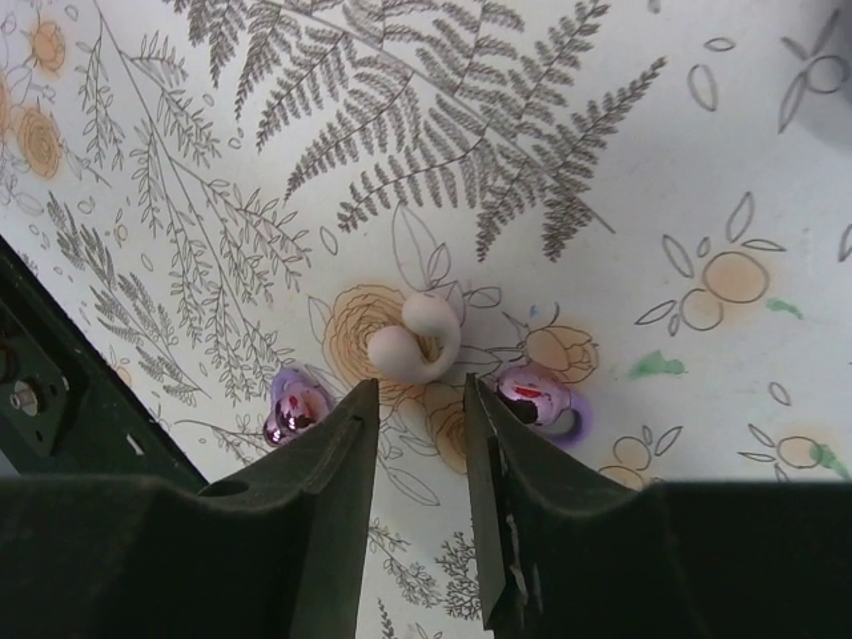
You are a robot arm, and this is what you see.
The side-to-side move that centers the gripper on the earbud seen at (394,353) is 0.008 m left.
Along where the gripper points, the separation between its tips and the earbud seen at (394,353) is 0.009 m.
